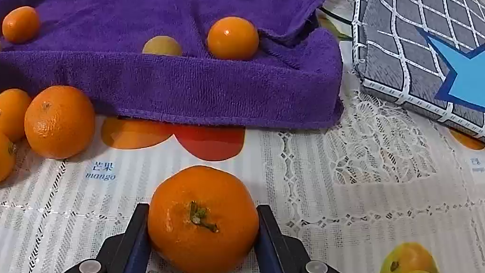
- Moving sideways at a steady speed, the purple towel @ <99, 12> would exit the picture slowest by heading which way, left or right?
- Right.
- Suppose the photo fades out column by column, beginning on the right. Is the purple towel @ <99, 12> gone before the middle of the picture?
- No.
